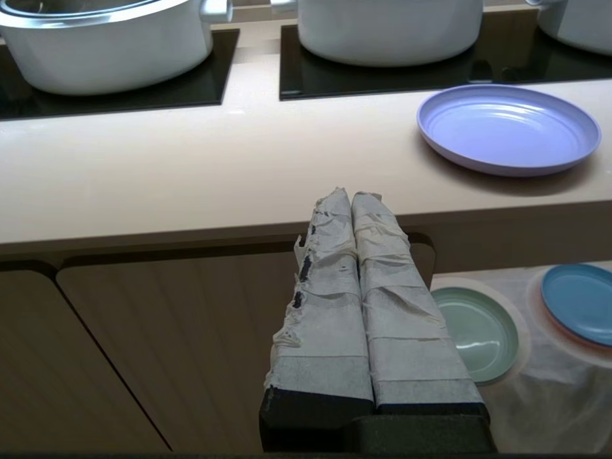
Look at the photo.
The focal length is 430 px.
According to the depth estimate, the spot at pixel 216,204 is 438 millimetres from the camera.
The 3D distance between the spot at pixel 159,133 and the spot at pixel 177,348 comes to 278 millimetres.
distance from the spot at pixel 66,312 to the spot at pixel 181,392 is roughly 204 millimetres
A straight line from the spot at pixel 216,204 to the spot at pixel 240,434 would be 451 millimetres long.
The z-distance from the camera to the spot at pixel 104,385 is 579 millimetres.
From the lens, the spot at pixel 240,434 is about 702 millimetres away.
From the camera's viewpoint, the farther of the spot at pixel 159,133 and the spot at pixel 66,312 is the spot at pixel 159,133.
